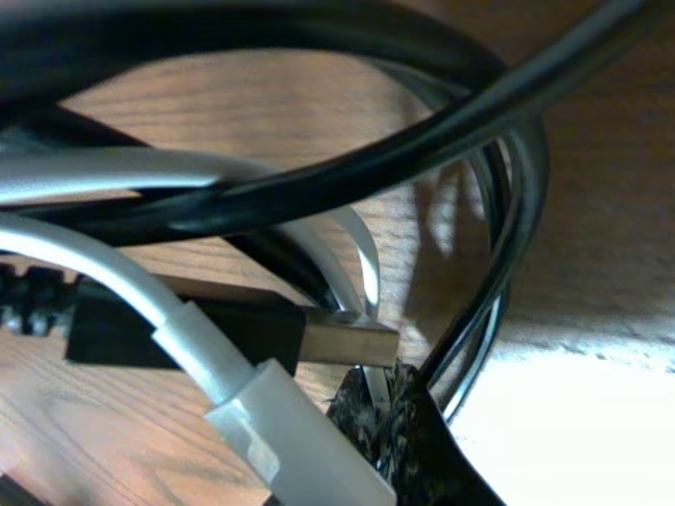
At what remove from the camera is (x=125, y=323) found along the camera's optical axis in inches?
2.60

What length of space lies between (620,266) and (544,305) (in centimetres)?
1.6

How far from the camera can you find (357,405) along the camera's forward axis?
0.080 m

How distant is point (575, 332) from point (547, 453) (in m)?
0.034

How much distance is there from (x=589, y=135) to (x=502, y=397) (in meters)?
0.060

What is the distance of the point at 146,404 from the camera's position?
0.707ft

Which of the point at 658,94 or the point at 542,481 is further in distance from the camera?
the point at 542,481

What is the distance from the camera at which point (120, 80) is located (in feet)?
0.427

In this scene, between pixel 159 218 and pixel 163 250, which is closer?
pixel 159 218

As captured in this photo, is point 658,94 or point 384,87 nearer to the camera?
point 658,94

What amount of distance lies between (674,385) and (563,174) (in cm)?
4.4

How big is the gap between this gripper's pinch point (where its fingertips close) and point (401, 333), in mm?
23

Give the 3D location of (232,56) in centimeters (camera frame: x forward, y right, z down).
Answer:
(10.4, -2.3, -4.4)

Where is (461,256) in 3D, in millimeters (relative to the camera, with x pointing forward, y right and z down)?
(92, 26, 1)

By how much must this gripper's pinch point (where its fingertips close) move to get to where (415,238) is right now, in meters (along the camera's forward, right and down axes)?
(0.002, 0.010, -0.038)

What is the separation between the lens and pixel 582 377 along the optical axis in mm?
87

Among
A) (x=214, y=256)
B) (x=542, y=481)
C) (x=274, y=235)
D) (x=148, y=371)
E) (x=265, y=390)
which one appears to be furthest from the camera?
(x=148, y=371)

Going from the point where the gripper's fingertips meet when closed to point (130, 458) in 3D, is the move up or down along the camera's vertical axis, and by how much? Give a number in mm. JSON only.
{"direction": "down", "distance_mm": 80}

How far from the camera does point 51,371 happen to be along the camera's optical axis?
272 millimetres

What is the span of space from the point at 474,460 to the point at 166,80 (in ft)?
0.409

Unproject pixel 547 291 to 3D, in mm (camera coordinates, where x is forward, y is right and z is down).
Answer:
(84, 40, 7)

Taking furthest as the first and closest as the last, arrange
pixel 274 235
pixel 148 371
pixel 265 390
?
pixel 148 371
pixel 274 235
pixel 265 390

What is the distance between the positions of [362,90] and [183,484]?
21.9 cm

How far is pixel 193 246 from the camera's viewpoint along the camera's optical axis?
0.144m

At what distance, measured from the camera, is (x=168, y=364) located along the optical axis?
0.068 meters

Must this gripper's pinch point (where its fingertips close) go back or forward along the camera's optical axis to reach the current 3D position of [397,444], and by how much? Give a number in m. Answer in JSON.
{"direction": "back", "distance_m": 0.028}

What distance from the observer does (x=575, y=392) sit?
3.52 inches
